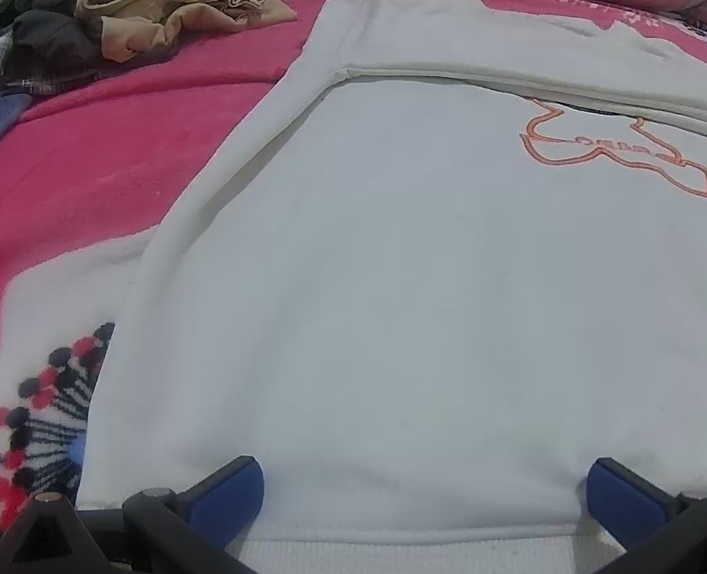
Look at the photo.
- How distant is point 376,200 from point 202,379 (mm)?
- Approx. 118 millimetres.
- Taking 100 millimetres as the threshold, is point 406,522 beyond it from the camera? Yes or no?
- Yes.
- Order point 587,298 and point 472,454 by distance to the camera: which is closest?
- Point 472,454.
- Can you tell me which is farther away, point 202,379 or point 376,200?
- Point 376,200.
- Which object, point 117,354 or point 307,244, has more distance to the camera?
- Point 307,244.
